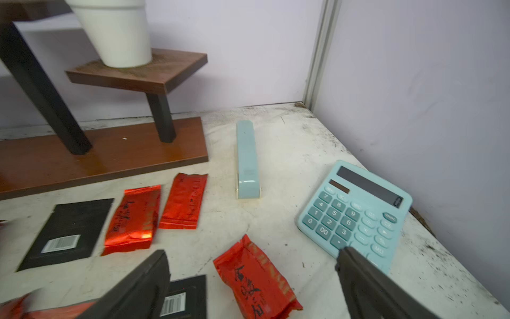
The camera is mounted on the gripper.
How far off is the crinkled red tea bag at (x=264, y=295) from whoever took this picture?
19.1cm.

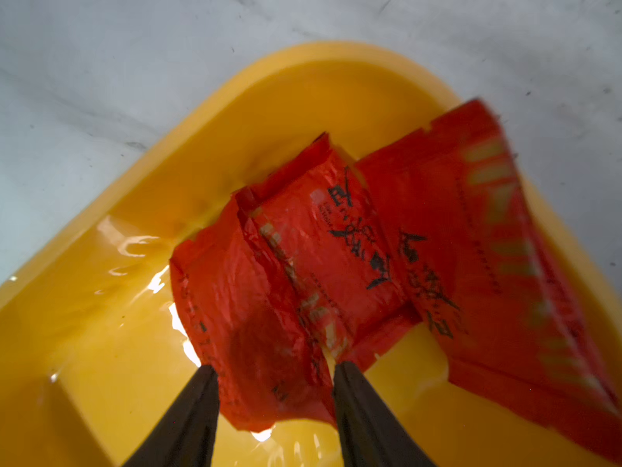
How far off is the glossy yellow plastic tray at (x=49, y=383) from whoever took this picture?
14.3cm.

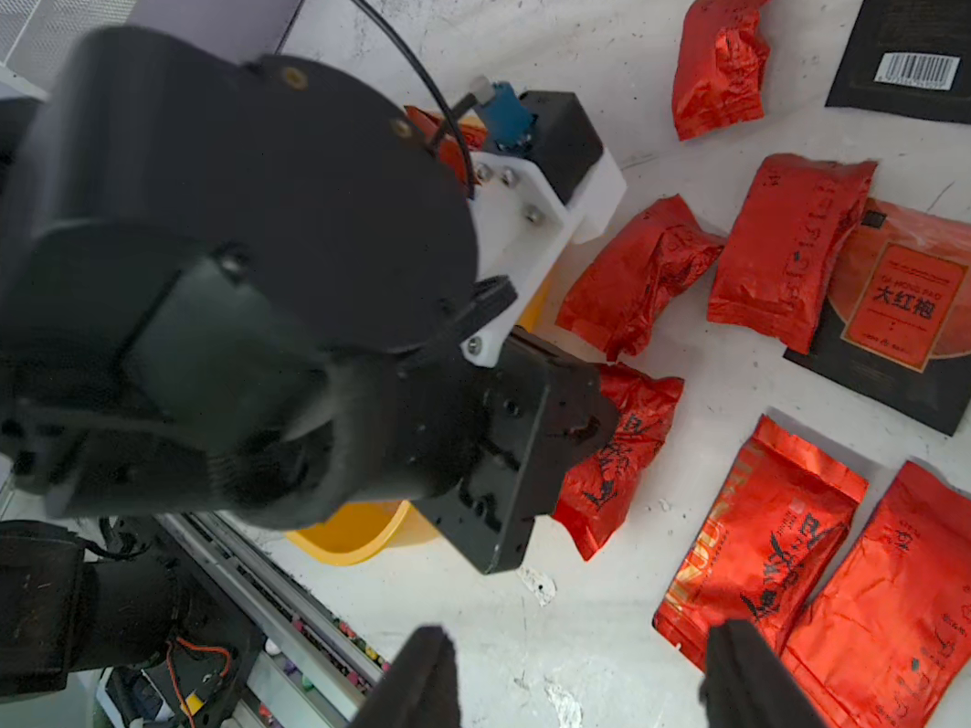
How far off is the crinkled red tea bag at (x=772, y=532) from whoever took this picture?
27.3cm.

